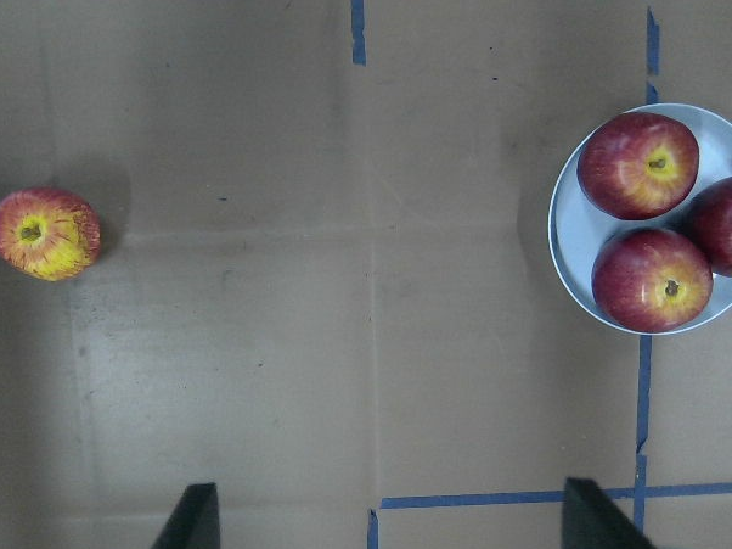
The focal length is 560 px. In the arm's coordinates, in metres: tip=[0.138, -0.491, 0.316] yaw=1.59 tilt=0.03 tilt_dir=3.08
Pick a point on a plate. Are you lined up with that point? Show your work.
Plate: at (579, 227)
Spot straight below the gripper: (360, 335)
Gap right in the picture ~ 0.181 m
Gap up in the picture ~ 0.088 m
Picture right, in the arm's axes = (cos(yaw), sin(yaw)) = (cos(1.59), sin(1.59)) = (-0.019, 1.000)
Picture up, in the arm's axes = (-sin(yaw), cos(yaw)) = (-1.000, -0.019)
Move = gap right * picture right + gap up * picture up = 0.181 * (-0.019, 1.000) + 0.088 * (-1.000, -0.019) = (-0.091, 0.179) m
New position = tip + move = (0.138, -0.491) + (-0.091, 0.179) = (0.047, -0.312) m
Distance to move = sqrt((-0.091)**2 + 0.179**2) = 0.201 m
Lined up (within 0.02 m)? 0.201 >= 0.02, so no
